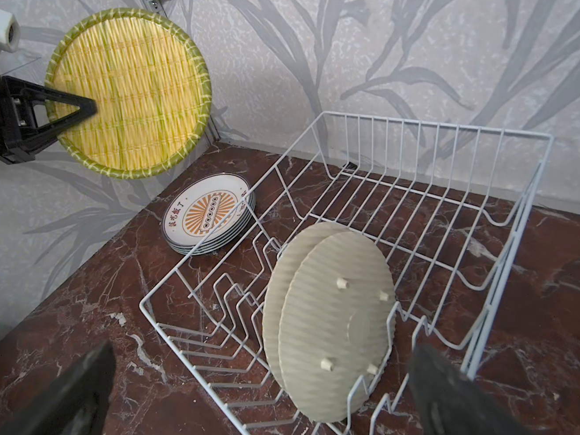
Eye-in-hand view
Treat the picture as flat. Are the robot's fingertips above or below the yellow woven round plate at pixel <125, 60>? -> below
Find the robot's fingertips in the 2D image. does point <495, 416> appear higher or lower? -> lower
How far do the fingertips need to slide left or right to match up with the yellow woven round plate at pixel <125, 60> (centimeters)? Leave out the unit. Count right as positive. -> -15.6
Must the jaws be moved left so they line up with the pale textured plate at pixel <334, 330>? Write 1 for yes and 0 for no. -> 0
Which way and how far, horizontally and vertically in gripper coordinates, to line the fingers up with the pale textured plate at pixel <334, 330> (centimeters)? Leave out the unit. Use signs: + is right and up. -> 7.1, -15.4
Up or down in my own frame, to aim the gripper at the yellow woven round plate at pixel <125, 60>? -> up
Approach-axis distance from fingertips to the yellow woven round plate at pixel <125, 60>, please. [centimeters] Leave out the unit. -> 30.3
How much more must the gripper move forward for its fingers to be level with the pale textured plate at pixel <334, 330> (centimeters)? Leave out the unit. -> 13.5
